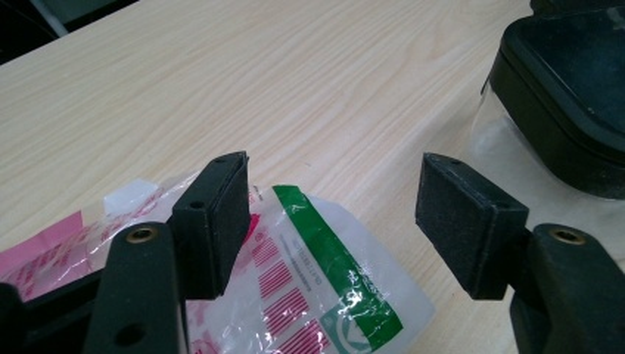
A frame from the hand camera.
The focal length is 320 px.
**Question:** In this image, which is closer: point (x=83, y=167) or the container located at (x=566, y=95)?
**Answer:** the container located at (x=566, y=95)

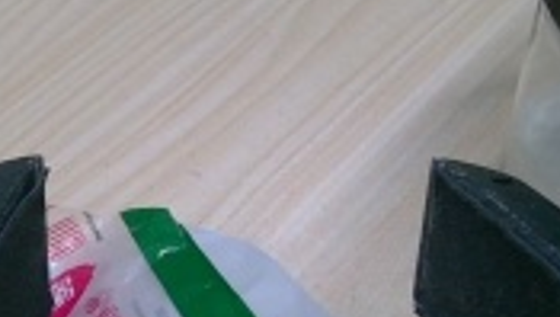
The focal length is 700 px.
**Question:** In this image, which is closer: point (x=8, y=81) or point (x=116, y=174)?
**Answer:** point (x=116, y=174)

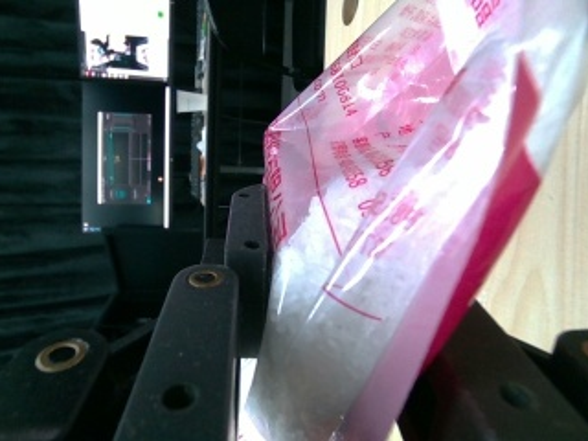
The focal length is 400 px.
**Question:** In this image, which is closer: point (x=173, y=70) or the bag located at (x=392, y=228)?
**Answer:** the bag located at (x=392, y=228)

